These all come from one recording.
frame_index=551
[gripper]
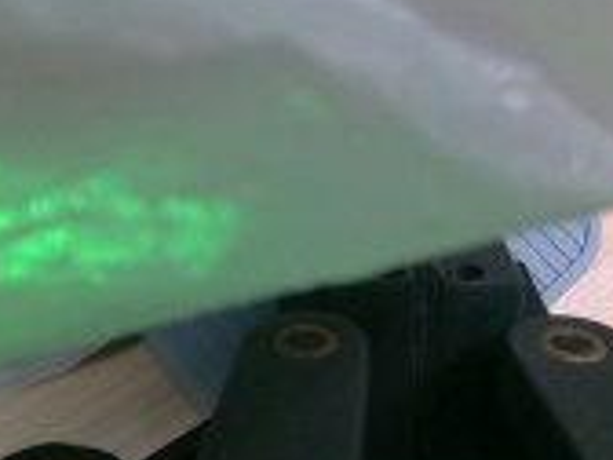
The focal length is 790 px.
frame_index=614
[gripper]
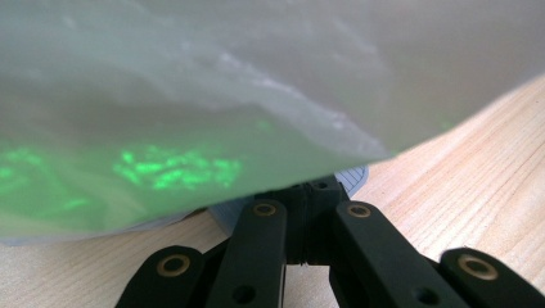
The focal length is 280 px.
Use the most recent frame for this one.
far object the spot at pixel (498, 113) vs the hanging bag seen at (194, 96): the spot at pixel (498, 113)
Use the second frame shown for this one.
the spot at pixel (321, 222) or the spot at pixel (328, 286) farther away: the spot at pixel (328, 286)
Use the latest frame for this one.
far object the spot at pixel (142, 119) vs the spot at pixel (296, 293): the spot at pixel (296, 293)
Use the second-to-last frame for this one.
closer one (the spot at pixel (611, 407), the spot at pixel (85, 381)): the spot at pixel (611, 407)
